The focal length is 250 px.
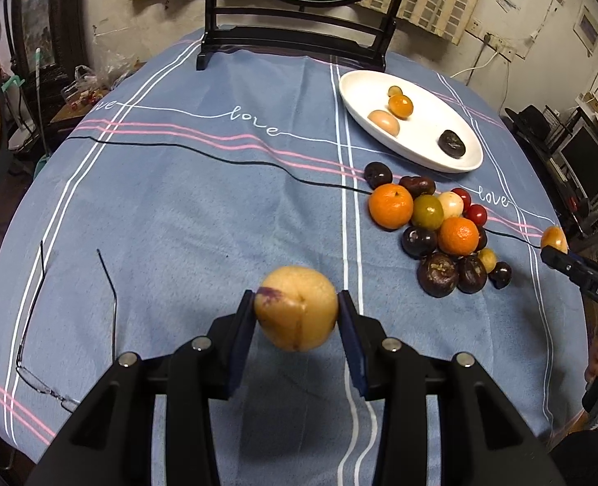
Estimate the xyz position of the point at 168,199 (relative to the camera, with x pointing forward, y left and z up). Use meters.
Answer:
(0.207, 0.119, 0.039)

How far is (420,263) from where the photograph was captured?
22.8 centimetres

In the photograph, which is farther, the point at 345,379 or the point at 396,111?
the point at 396,111

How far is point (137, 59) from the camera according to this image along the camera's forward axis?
72.5cm

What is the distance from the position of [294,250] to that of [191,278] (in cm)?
8.5

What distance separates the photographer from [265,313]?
106 mm

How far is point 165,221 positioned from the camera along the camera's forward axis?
7.73 inches

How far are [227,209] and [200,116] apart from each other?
148 mm

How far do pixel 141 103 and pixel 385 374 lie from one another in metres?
0.392

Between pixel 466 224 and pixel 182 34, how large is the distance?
51.47 inches

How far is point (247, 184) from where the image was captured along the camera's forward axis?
0.231 m

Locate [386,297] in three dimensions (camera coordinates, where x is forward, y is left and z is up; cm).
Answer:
(20.5, -7.5, -4.7)

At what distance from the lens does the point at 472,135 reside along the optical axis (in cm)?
33.5

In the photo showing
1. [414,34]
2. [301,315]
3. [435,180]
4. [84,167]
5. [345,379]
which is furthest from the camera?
[414,34]

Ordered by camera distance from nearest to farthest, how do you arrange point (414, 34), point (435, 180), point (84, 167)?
point (84, 167)
point (435, 180)
point (414, 34)

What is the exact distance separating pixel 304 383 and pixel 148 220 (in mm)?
182

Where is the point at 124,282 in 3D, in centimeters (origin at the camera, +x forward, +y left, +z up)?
(16.6, 13.9, -3.4)

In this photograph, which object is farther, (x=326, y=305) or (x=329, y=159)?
(x=329, y=159)

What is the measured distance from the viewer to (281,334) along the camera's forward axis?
4.18 inches

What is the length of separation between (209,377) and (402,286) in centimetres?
18.9

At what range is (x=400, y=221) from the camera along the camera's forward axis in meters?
0.224

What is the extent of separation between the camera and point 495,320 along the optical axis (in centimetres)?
20.4

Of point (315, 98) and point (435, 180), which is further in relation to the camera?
point (315, 98)
